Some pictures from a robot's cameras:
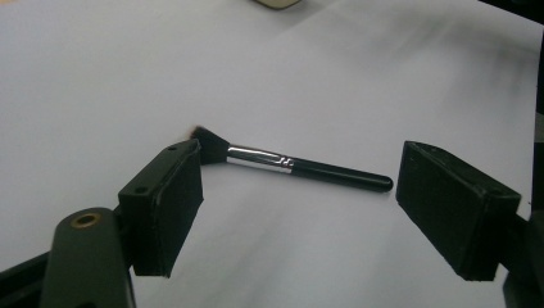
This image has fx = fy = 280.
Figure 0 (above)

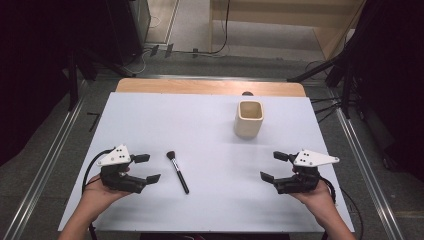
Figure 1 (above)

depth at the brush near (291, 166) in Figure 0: 195 mm
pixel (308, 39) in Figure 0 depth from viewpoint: 320 mm
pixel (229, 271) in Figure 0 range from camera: 158 mm
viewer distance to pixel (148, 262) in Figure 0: 69 mm
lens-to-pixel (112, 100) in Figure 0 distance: 222 mm
